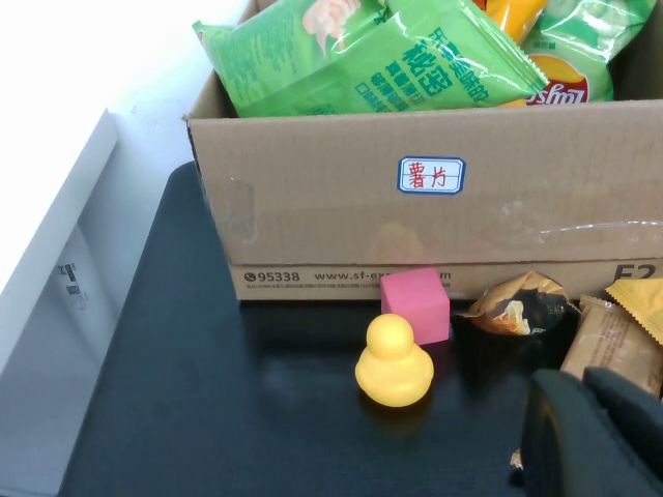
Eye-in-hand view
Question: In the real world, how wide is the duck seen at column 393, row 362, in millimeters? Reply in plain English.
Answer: Side to side, the width of the duck seen at column 393, row 362 is about 44 millimeters.

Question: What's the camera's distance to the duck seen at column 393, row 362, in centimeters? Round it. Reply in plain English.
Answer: The duck seen at column 393, row 362 has a depth from the camera of 37 centimeters.

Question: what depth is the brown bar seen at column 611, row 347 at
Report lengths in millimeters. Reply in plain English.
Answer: From where the picture was taken, the brown bar seen at column 611, row 347 is about 360 millimeters away.

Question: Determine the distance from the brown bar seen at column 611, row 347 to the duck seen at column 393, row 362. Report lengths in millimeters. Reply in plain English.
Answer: The segment joining the brown bar seen at column 611, row 347 and the duck seen at column 393, row 362 has a length of 124 millimeters.

